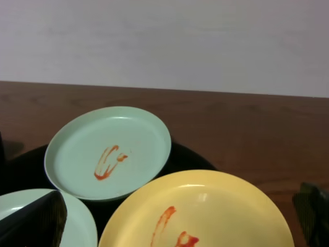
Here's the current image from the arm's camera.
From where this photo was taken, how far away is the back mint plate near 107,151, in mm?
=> That's 368 mm.
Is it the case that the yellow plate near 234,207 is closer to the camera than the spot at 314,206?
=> No
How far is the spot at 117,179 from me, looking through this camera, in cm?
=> I'd estimate 32.5 cm.
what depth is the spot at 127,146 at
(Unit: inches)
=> Its depth is about 14.8 in.
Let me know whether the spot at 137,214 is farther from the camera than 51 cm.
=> No
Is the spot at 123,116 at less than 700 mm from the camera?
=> Yes
